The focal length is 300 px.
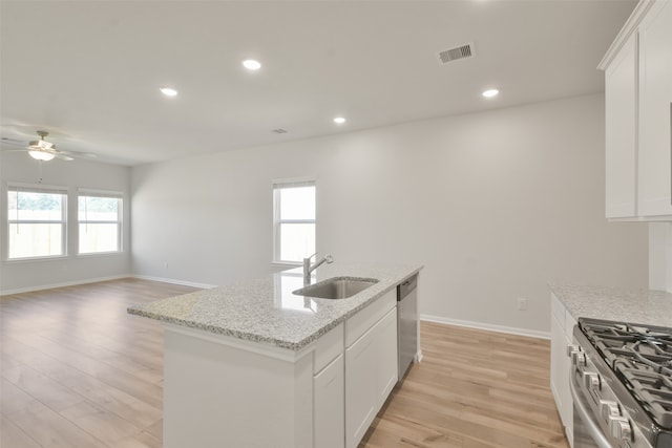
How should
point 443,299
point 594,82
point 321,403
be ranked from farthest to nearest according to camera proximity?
1. point 443,299
2. point 594,82
3. point 321,403

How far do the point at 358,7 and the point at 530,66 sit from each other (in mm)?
1727

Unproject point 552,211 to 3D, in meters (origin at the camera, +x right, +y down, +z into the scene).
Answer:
(2.43, -0.14, 3.38)

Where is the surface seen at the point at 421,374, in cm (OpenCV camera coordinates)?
(74, 130, 262)

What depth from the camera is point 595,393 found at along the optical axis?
1.04 metres

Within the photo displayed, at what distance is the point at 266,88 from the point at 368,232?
2.32m

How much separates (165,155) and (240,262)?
2780 mm

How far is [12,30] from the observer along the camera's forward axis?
2.17 meters

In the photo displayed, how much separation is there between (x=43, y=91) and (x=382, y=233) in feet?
13.7

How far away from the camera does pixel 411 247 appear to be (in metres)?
4.11

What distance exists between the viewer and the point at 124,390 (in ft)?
7.80

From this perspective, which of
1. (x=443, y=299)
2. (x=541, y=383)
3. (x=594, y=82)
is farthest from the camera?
(x=443, y=299)

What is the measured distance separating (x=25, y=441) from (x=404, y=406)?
7.89 feet

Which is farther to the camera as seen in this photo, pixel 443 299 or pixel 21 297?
pixel 21 297

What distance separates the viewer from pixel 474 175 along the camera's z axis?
3752 millimetres

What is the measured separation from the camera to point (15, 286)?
561 cm

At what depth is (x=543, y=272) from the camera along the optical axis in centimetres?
343

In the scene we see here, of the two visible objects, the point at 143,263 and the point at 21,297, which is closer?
the point at 21,297

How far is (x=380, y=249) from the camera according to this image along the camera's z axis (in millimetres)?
4316

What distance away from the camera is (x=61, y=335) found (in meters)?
3.54

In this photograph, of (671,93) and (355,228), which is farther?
(355,228)

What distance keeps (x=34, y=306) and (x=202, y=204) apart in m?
2.99

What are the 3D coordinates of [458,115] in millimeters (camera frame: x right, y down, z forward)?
(1546, -1367, 3822)
